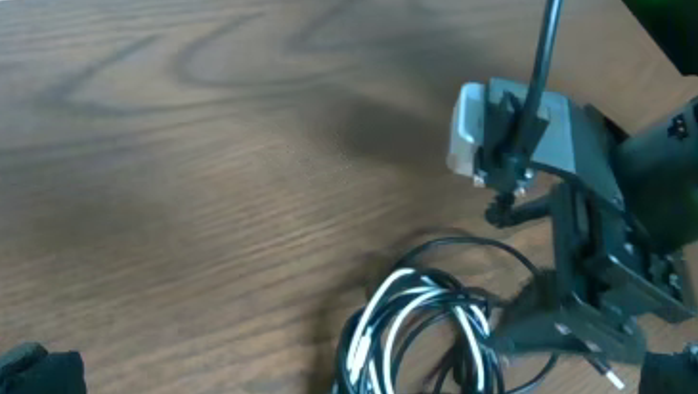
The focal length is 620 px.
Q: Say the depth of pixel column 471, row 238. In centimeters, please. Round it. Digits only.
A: 47
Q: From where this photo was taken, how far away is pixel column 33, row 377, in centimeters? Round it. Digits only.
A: 8
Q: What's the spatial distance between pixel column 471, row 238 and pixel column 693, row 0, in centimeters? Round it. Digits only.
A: 28
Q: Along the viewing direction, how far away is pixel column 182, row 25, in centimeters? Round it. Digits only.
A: 50
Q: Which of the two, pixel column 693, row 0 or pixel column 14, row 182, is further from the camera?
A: pixel column 14, row 182
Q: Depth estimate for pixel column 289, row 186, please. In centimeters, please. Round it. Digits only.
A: 46
